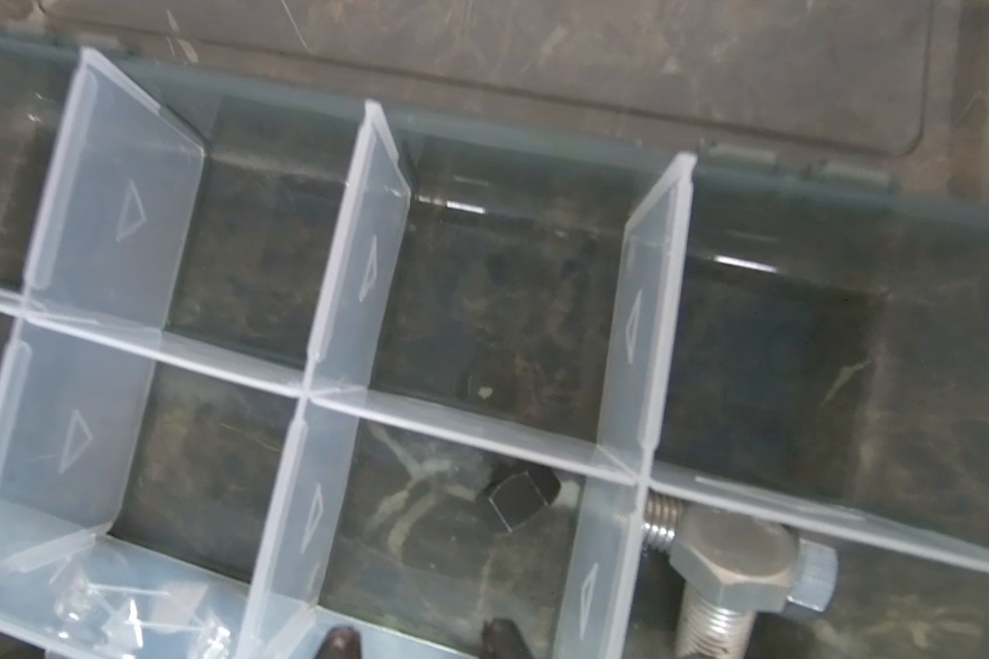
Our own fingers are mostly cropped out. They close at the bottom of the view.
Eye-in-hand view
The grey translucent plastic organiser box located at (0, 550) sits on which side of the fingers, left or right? left
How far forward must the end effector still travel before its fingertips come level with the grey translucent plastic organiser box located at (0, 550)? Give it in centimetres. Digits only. 4.0
